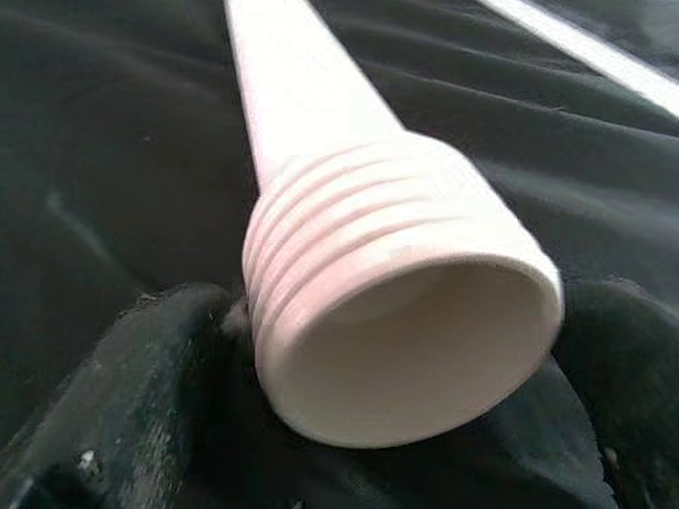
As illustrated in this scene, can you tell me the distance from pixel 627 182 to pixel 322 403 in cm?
12.2

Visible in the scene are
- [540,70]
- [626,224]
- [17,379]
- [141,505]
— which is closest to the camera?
[141,505]

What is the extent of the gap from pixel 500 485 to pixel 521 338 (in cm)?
2.8

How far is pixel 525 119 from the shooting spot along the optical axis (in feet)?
0.586

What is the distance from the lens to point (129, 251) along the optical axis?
121mm

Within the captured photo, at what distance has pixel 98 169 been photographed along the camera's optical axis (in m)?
0.144

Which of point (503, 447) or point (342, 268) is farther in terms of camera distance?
point (503, 447)

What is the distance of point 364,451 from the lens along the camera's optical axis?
0.309 feet

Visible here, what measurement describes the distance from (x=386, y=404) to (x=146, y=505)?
4.1 cm

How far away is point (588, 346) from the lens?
81 mm

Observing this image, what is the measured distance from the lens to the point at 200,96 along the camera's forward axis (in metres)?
0.178

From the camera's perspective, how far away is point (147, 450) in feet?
0.209

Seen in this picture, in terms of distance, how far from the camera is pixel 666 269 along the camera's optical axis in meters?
0.130

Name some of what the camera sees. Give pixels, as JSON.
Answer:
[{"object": "white plastic leg", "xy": [387, 289]}]

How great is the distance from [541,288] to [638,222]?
0.083 m

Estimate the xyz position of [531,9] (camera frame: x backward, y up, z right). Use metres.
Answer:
(-0.275, 0.126, 0.099)

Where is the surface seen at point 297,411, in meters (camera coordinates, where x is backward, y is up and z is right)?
(-0.082, -0.024, -0.006)

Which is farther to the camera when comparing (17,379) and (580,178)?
(580,178)
